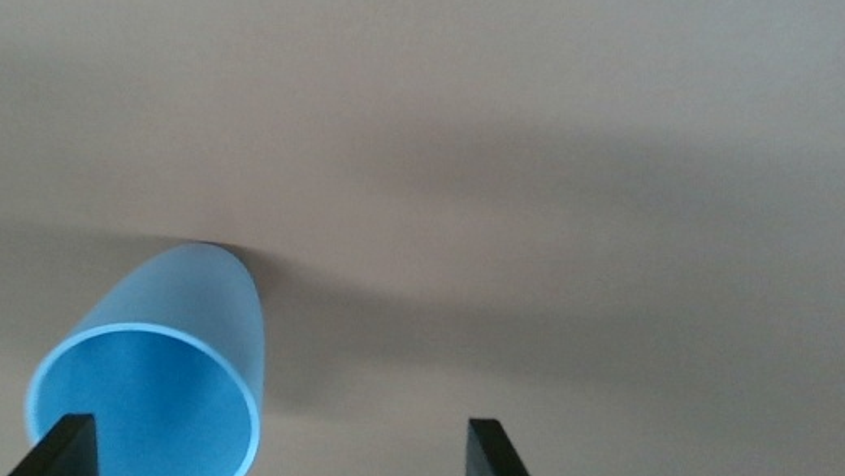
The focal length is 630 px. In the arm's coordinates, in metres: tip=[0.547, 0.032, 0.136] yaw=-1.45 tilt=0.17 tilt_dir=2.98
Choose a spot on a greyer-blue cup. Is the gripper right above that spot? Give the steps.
Greyer-blue cup: at (164, 359)
Going straight down, the gripper lands at: (317, 248)
Error right in the image ≈ -0.070 m
Error up in the image ≈ -0.046 m
Image right, in the arm's axes = (cos(yaw), sin(yaw)) = (cos(-1.45), sin(-1.45)) = (0.121, -0.993)
Image up, in the arm's axes = (-sin(yaw), cos(yaw)) = (0.993, 0.121)
Move = error right × image right + error up × image up = -0.070 × (0.121, -0.993) + (-0.046) × (0.993, 0.121) = (-0.054, 0.064) m
New position = tip + move = (0.547, 0.032) + (-0.054, 0.064) = (0.493, 0.096) m
Length of the move = √((-0.054)² + 0.064²) = 0.084 m
Lined up (within 0.02 m)? 0.084 ≥ 0.02, so no
